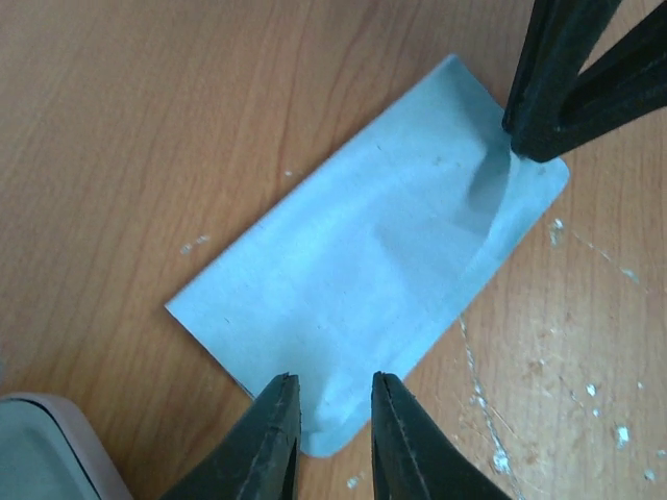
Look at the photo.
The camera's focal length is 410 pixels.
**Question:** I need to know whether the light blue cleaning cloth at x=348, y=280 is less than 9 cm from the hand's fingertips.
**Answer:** Yep

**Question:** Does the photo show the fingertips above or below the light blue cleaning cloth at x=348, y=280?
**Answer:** Below

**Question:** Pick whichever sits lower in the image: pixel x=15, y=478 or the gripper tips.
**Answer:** Pixel x=15, y=478

